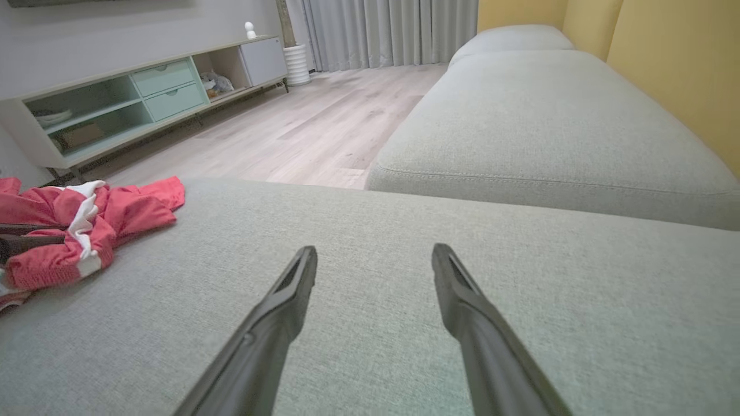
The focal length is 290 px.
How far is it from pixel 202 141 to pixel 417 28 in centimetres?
258.4

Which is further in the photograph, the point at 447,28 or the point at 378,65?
the point at 378,65

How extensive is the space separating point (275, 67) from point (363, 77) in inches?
35.60

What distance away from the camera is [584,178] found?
0.391 m

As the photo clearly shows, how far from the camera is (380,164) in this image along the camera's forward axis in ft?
1.713

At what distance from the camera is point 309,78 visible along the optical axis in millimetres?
3178

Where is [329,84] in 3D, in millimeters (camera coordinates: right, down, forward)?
(-419, -1513, 2916)

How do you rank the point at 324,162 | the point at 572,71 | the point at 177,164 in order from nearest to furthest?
the point at 572,71, the point at 324,162, the point at 177,164

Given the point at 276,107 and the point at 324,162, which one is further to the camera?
the point at 276,107

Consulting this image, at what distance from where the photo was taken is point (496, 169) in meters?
0.435

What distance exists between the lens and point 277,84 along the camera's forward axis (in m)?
3.080

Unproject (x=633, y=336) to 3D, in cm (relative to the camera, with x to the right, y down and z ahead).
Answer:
(15.7, 6.3, 16.4)

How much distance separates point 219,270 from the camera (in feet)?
0.859

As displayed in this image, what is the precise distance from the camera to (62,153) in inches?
59.46

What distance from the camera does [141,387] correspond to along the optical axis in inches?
7.07

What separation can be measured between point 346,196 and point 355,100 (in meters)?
2.150

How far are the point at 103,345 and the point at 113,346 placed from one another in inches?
0.43

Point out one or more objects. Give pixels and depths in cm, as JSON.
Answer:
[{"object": "garment", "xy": [121, 210], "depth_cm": 30.9}, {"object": "low green-and-white sideboard", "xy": [144, 92], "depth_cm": 169.9}, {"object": "yellow wall", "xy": [665, 57], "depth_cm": 64.0}]
